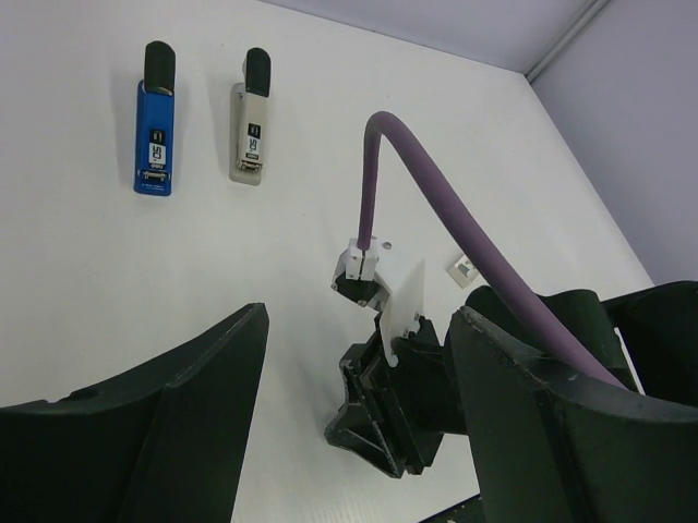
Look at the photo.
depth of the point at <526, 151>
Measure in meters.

The camera is 0.77 m from the point at <526, 151>.

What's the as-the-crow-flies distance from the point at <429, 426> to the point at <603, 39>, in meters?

It's about 0.93 m.

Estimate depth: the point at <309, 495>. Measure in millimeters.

I'd estimate 330 mm.

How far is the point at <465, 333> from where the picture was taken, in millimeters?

130 mm.

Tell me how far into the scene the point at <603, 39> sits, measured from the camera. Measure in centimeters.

Approximately 86 cm.

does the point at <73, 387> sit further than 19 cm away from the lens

Yes

